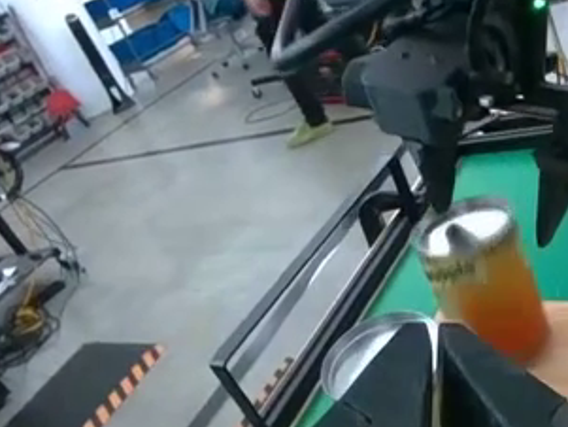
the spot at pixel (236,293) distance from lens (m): 2.56
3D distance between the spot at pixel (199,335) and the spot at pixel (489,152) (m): 1.85
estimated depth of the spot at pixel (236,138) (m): 4.25
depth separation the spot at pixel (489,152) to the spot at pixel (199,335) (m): 1.67
